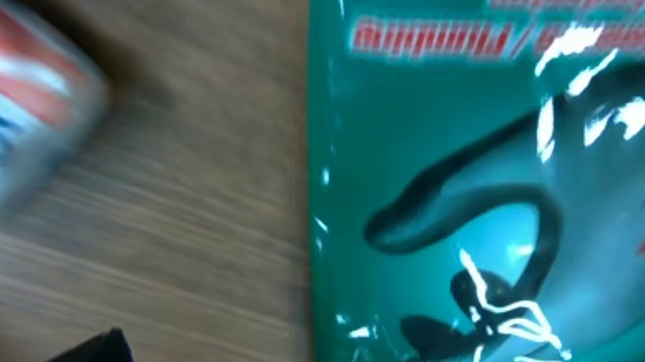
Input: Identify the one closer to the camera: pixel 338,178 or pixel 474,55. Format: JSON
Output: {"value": "pixel 474,55"}
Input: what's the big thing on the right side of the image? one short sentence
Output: It's a glossy green package with a dark curved design printed on it.
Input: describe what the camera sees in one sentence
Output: A blurry close-up of a shiny green package with a dark curved design and red-and-white print, lying on a brown wood-grain surface, with part of a red, white and blue item at the left edge.
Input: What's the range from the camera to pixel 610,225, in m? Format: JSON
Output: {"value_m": 0.126}
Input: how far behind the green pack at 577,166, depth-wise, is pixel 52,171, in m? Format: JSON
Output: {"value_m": 0.025}
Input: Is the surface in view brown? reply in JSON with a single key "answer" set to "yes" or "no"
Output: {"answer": "yes"}
